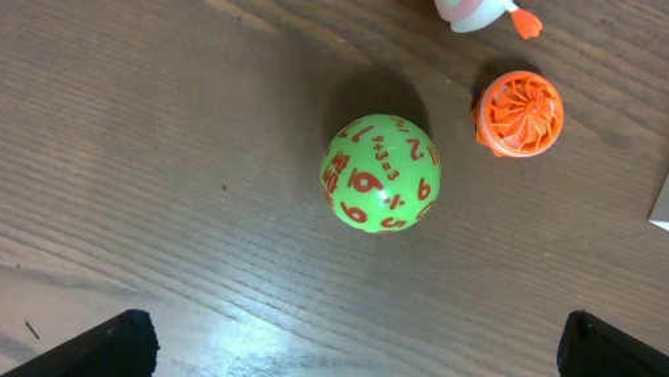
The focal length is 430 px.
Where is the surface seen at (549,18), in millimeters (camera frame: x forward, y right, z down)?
(276, 144, -114)

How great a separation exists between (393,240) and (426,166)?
0.07m

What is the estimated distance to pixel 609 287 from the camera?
0.906 ft

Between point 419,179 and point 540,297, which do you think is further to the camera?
point 540,297

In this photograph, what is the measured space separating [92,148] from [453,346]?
26.2 centimetres

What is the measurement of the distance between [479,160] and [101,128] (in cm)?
24.2

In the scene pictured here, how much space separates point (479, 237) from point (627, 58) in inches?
6.26

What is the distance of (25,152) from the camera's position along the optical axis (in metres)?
0.27

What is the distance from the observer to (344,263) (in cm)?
27.3

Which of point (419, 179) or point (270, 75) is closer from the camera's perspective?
point (419, 179)

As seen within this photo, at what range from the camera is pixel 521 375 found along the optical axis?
275 millimetres

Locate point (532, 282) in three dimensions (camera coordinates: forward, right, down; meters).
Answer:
(0.275, 0.131, 0.062)

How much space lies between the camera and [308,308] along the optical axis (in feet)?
0.89

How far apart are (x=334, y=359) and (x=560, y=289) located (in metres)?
0.16

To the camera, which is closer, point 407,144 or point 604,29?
point 407,144

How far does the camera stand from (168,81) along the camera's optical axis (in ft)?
0.89

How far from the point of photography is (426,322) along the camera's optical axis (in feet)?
0.90

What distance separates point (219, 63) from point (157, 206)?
9.8 centimetres

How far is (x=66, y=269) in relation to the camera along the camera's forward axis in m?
0.27

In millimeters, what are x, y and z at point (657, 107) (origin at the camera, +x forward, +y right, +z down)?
(278, 220, -55)

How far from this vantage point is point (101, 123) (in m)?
0.27
